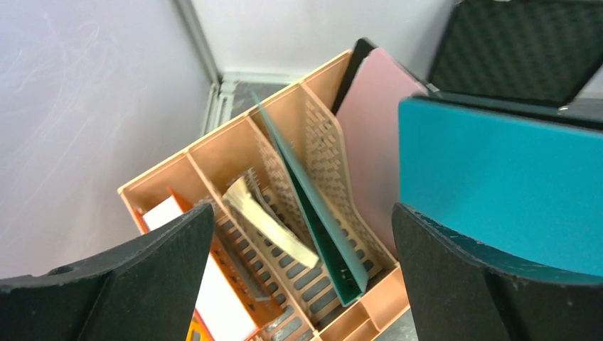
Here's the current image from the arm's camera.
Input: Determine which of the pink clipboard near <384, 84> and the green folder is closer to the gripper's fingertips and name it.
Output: the green folder
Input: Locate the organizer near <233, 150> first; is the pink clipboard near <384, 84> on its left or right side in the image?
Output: right
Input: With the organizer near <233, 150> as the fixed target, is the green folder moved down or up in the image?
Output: up
